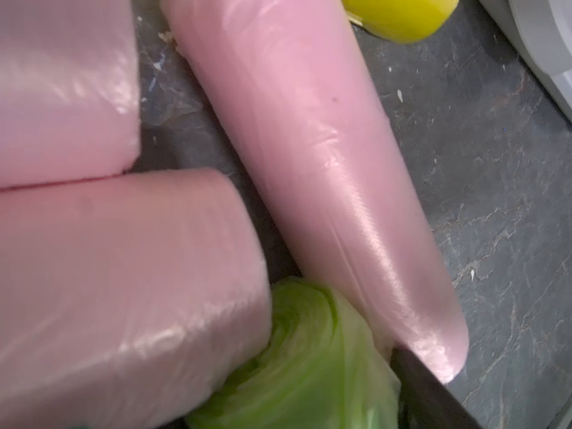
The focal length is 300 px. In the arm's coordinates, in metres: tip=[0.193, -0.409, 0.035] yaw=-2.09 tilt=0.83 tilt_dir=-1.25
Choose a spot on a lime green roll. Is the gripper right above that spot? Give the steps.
Lime green roll: pixel (311, 391)
Spot straight below the gripper: (293, 372)
Error right in the picture ≈ -0.016 m (measured in the arm's xy plane; from this camera angle, the point appears right of the landing spot)
Error up in the picture ≈ 0.009 m (measured in the arm's xy plane; from this camera angle, the point appears below the landing spot)
Picture right, in the arm's axes = (cos(yaw), sin(yaw)) = (cos(-2.09), sin(-2.09)) = (-0.496, -0.868)
Picture up, in the arm's axes = (-sin(yaw), cos(yaw)) = (0.868, -0.496)
Move = error right * picture right + error up * picture up = -0.016 * (-0.496, -0.868) + 0.009 * (0.868, -0.496) = (0.016, 0.009) m
Goal = tip + move = (0.193, -0.409) + (0.016, 0.009) = (0.209, -0.400) m
Distance to move = sqrt(0.016^2 + 0.009^2) = 0.018 m
Lined up (within 0.02 m)? 0.018 < 0.02, so yes
